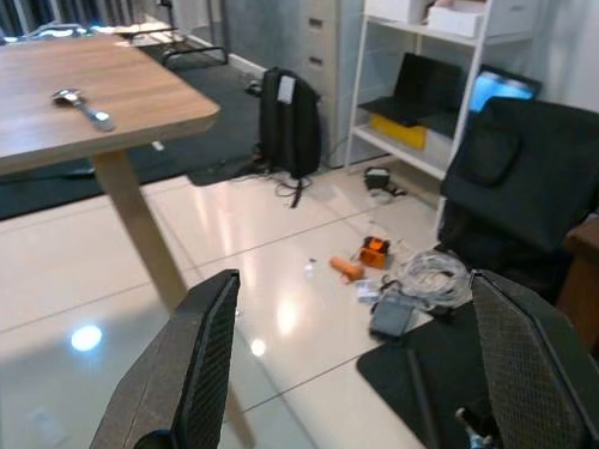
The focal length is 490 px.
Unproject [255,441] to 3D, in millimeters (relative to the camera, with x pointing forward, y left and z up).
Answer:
(933, 84, -418)

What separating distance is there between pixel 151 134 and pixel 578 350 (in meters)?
0.53

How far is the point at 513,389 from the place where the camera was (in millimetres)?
87

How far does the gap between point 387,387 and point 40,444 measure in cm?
69.8

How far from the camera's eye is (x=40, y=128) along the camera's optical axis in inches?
21.66

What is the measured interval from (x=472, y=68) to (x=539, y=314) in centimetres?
133.3

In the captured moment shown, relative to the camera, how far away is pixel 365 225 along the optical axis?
5.130 ft

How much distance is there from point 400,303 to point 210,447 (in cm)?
115.3

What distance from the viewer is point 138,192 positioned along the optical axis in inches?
25.62

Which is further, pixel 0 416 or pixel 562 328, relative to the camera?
pixel 0 416

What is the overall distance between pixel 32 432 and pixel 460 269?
108.0 cm

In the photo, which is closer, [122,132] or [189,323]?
[189,323]

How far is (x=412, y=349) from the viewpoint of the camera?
1.10m

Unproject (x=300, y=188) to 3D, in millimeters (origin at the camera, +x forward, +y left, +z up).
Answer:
(1778, -3, 132)

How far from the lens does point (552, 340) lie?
0.263 feet

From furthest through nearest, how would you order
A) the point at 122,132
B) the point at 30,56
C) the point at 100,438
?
the point at 30,56
the point at 122,132
the point at 100,438

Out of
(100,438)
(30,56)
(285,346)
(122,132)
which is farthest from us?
(285,346)

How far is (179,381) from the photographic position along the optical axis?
0.245 feet

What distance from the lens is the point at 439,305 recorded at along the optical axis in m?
1.22

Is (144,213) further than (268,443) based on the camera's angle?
No

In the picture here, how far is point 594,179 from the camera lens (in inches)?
39.98

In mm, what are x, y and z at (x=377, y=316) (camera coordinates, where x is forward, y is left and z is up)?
(1160, -188, -221)

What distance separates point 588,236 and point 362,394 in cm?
72.6
